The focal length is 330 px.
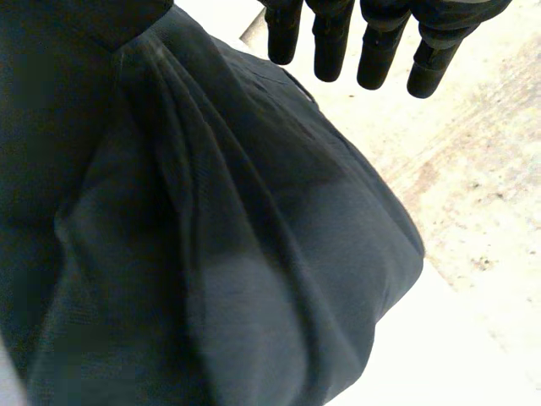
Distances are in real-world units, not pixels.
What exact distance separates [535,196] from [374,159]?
278 millimetres

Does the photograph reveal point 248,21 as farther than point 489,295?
Yes

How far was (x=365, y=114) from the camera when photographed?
710 millimetres

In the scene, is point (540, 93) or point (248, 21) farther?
point (248, 21)

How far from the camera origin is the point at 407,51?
0.675 metres

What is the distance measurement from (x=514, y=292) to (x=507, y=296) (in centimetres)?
1.2

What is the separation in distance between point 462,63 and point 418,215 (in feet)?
0.969

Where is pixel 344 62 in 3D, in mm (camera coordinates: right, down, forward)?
(172, -309, 742)

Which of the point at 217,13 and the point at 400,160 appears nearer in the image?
the point at 400,160

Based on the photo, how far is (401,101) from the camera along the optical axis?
673mm

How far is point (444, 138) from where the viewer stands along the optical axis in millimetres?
627

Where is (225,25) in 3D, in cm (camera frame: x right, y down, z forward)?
(-10.8, -44.6, 84.8)

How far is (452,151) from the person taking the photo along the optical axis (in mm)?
617

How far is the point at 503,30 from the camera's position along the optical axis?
1.937 ft

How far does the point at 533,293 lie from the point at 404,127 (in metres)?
0.363

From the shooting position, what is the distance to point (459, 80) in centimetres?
62.1

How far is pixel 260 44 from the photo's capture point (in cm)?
86.9
